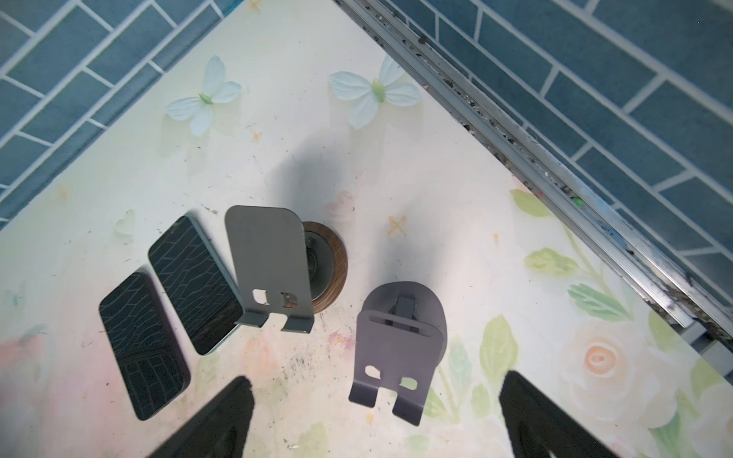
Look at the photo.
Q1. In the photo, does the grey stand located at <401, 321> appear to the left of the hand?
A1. no

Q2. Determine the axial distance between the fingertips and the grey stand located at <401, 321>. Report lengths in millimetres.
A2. 74 mm

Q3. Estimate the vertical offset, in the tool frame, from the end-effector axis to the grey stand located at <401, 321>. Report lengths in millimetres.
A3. down by 41 mm

